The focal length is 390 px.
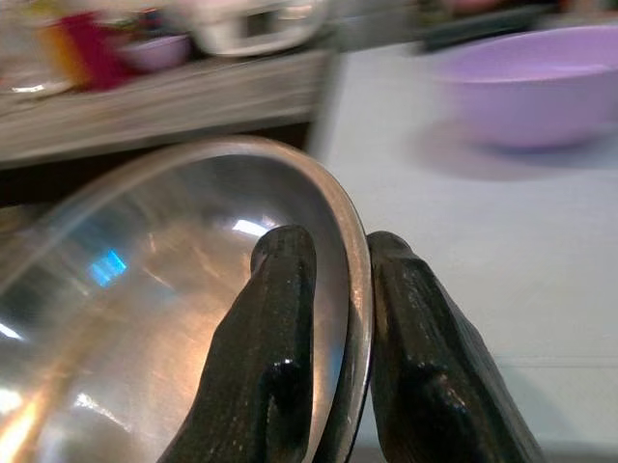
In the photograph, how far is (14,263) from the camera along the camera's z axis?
0.158 metres

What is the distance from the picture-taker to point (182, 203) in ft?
0.549

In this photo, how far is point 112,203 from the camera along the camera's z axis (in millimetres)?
167

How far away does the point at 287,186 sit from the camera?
0.454 ft

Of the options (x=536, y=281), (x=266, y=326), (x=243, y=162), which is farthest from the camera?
(x=536, y=281)

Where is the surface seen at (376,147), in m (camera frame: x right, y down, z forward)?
(0.063, -0.076, 0.378)

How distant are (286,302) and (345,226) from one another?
30 millimetres

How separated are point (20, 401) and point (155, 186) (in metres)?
0.095

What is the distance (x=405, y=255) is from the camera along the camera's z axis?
81 millimetres

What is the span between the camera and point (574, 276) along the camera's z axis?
0.199 m

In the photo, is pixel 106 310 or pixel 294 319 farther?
pixel 106 310

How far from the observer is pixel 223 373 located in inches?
2.33

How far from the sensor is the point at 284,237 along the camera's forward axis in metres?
0.091

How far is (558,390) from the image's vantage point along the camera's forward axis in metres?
0.151

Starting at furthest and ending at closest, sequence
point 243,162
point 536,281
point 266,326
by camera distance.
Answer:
1. point 536,281
2. point 243,162
3. point 266,326

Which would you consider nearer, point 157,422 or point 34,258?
point 157,422

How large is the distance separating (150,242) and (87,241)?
26 millimetres

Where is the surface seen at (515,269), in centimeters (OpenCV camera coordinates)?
(10.9, 2.3, 20.9)

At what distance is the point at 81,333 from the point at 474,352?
0.162 m

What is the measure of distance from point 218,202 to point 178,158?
0.078 feet

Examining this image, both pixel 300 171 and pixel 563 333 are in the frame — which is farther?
pixel 563 333

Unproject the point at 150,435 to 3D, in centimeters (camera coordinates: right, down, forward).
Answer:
(-5.3, 7.0, 13.0)

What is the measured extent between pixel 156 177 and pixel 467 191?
0.213 metres
